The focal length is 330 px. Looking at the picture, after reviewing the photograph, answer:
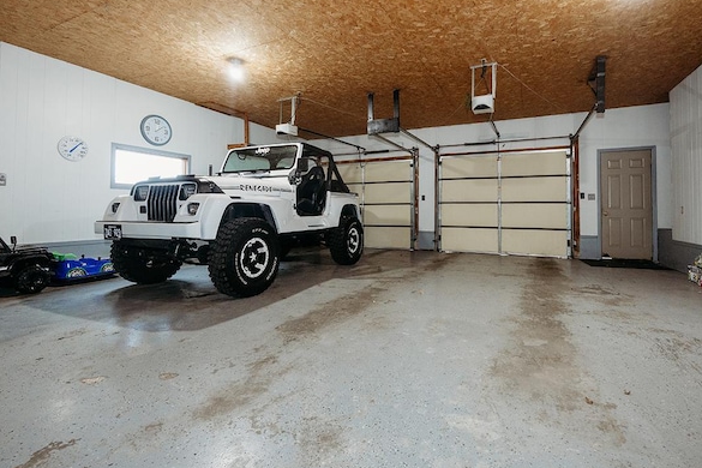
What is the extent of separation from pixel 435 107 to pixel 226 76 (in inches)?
166

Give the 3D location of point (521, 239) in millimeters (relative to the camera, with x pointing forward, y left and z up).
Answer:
(7992, -4147, -123)

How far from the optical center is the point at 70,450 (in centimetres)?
145

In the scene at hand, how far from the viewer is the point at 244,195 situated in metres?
4.08

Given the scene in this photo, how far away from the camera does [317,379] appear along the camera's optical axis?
202cm

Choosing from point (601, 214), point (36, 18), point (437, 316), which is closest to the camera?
point (437, 316)

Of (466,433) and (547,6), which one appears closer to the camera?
(466,433)

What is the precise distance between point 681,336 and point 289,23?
5.02 metres

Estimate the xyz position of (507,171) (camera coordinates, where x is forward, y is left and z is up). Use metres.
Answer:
(8.10, -3.86, 1.56)

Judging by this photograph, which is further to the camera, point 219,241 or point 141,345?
point 219,241

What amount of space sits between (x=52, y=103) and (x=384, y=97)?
5.46 metres

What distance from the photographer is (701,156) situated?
16.7 ft

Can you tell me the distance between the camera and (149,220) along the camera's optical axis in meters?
3.96

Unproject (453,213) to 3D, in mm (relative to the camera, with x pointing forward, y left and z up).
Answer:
(8739, -2706, 564)

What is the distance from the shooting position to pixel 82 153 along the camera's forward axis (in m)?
5.55

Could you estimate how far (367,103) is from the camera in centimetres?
685

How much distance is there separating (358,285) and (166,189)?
2675 mm

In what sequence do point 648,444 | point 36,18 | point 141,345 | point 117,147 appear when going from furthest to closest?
point 117,147
point 36,18
point 141,345
point 648,444

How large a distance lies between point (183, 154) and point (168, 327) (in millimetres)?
5168

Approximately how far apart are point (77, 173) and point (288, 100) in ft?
12.7

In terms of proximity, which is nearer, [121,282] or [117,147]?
[121,282]

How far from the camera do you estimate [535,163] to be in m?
7.82

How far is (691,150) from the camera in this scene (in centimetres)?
540
